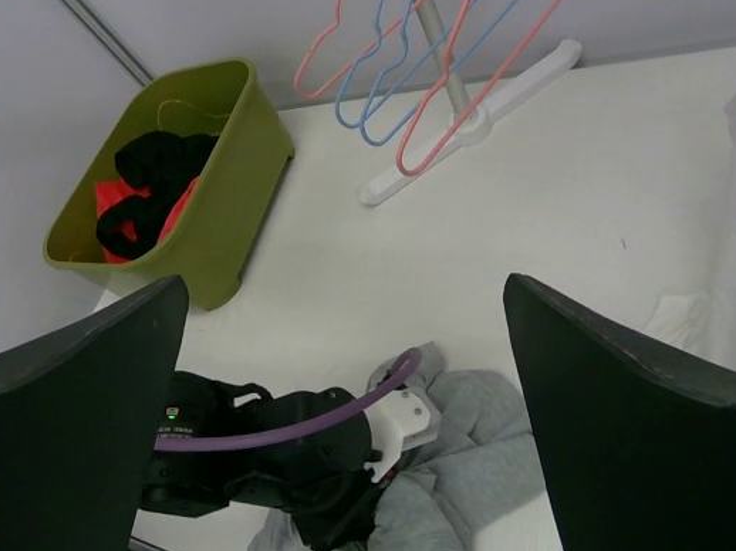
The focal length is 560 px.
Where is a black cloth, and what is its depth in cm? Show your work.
Position in the image: (162, 162)
Opposite edges: (105, 247), (175, 135)
Size in the image = √((175 - 105)² + (247 - 135)²) = 132 px
Actual size ≈ 19.8 cm
Depth = focal length · actual size / size in the image = 560 · 19.8 / 132 = 84.0 cm
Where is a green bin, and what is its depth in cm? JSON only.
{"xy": [215, 98], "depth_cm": 96.6}
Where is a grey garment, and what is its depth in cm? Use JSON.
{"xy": [455, 484], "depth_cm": 51.4}
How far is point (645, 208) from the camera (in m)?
0.613
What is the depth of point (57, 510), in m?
0.086
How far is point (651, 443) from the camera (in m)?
0.078
